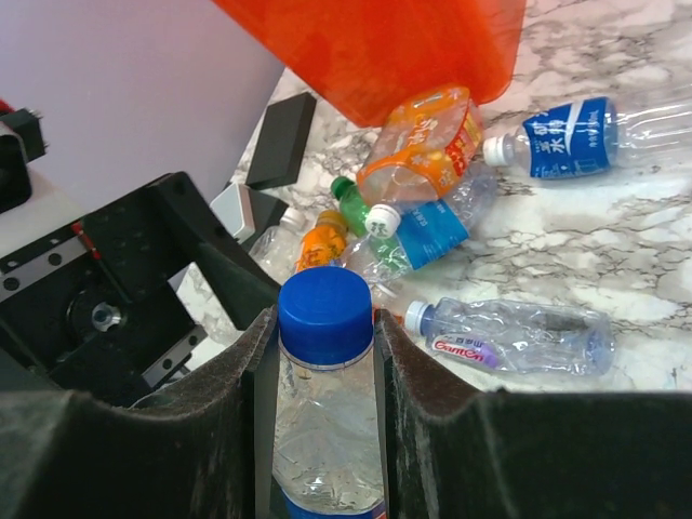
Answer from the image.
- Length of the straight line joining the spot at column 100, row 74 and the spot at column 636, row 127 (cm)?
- 71.8 centimetres
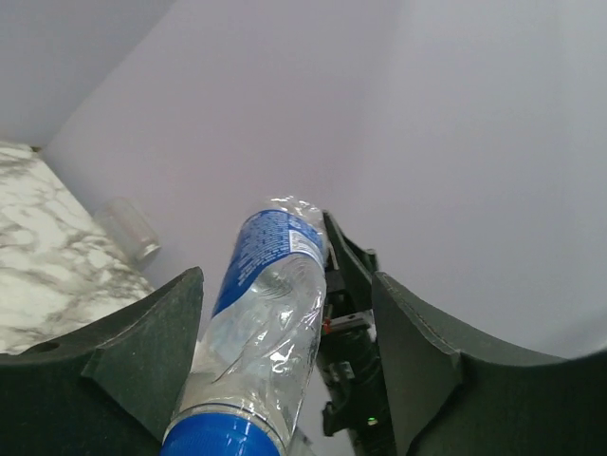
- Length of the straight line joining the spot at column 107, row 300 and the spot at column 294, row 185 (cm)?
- 37.8 centimetres
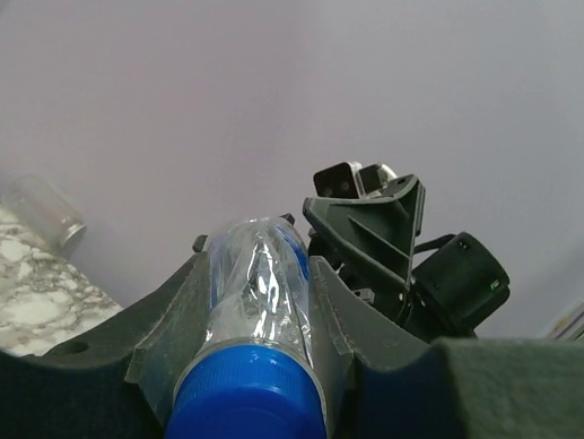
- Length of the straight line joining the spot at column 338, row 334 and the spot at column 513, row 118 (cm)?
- 68.6 centimetres
